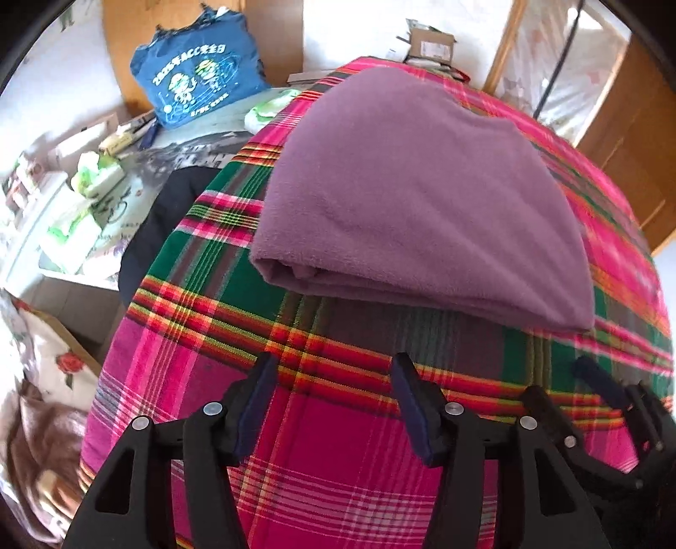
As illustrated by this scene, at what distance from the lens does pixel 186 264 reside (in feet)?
0.553

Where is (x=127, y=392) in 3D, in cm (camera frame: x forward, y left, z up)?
(12.6, 14.2, -7.0)

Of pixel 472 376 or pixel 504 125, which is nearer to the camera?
pixel 472 376

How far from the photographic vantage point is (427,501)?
0.112 meters

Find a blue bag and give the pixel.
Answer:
(199,68)

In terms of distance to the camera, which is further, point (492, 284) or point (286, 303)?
point (286, 303)

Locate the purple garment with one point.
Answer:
(423, 203)

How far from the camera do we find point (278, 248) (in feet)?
0.376

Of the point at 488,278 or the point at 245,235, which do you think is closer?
the point at 488,278

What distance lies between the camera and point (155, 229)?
0.304 metres

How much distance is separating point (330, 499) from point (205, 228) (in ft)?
0.676

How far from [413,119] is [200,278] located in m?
0.195

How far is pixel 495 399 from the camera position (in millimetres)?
141

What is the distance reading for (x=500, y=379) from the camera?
14.7cm

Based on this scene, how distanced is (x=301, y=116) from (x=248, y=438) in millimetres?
321

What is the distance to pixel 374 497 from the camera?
4.49 inches

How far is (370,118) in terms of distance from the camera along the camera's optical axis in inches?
5.87

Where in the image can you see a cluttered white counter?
[64,220]

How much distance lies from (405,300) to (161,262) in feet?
0.579

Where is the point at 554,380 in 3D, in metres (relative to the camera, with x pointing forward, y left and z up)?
(0.146, -0.174, -0.072)
